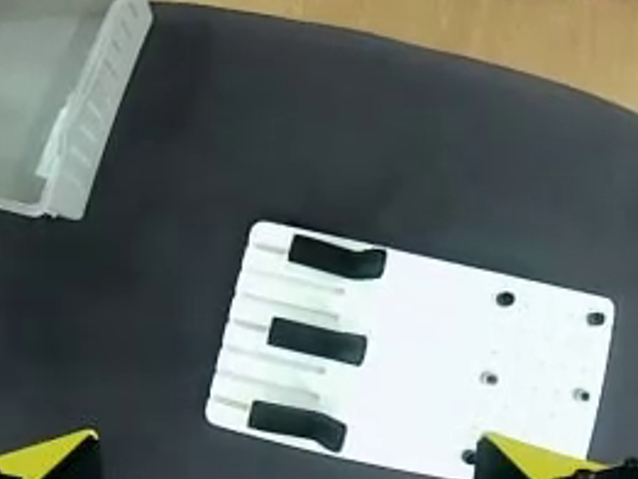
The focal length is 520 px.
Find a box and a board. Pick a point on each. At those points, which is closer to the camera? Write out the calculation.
Box: pixel (6, 86), depth ≈ 45.4 cm
Board: pixel (495, 365), depth ≈ 36.3 cm
Depths: 36.3 < 45.4
Answer: board
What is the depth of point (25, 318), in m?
0.403
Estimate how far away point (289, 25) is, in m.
0.438
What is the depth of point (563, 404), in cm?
35.3
